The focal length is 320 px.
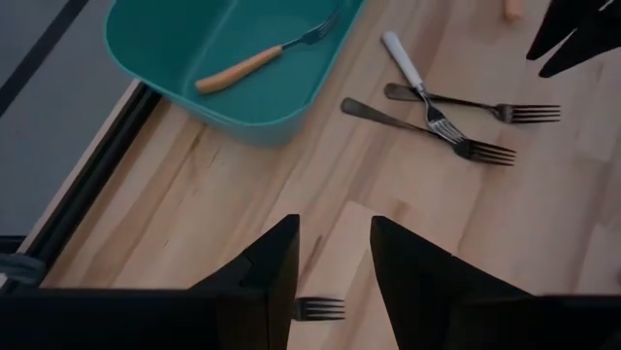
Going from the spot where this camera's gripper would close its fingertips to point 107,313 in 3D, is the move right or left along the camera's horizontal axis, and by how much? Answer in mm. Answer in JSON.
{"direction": "left", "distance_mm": 33}

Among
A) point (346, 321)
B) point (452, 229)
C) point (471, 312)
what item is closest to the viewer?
point (471, 312)

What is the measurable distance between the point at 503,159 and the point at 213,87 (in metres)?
0.35

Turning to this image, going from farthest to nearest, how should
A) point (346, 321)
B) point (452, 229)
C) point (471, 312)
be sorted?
point (452, 229) → point (346, 321) → point (471, 312)

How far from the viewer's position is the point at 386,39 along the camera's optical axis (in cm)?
39.7

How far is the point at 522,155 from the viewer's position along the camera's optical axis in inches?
14.90

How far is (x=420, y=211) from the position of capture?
14.15 inches

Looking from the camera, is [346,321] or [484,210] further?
[484,210]

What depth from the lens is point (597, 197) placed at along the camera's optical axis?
372mm

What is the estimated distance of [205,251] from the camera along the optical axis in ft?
1.11

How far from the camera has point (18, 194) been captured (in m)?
1.15

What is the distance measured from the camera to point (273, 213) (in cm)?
35.1

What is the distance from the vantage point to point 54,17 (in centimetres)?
130.6

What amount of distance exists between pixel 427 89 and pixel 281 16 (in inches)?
8.10

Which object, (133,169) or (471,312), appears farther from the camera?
(133,169)

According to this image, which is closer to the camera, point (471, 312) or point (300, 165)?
point (471, 312)

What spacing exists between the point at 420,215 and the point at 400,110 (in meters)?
0.13

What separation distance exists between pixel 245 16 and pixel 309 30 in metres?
0.08

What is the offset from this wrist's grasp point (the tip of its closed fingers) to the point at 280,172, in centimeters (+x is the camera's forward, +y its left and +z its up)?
(25.1, 4.6, 2.6)

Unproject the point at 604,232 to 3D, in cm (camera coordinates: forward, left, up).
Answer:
(36.4, -34.1, -6.4)

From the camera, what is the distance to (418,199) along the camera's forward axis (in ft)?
1.19

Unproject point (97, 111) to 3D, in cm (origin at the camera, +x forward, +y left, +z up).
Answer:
(122.9, 85.0, 26.4)

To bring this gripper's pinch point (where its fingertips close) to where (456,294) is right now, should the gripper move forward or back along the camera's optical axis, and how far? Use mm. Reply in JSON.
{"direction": "back", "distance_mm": 52}

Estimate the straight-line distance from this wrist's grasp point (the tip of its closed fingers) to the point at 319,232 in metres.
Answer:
0.24

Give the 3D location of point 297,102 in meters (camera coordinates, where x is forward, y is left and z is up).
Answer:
(0.375, 0.018, 0.090)

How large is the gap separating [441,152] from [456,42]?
0.15m

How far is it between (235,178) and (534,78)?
397mm
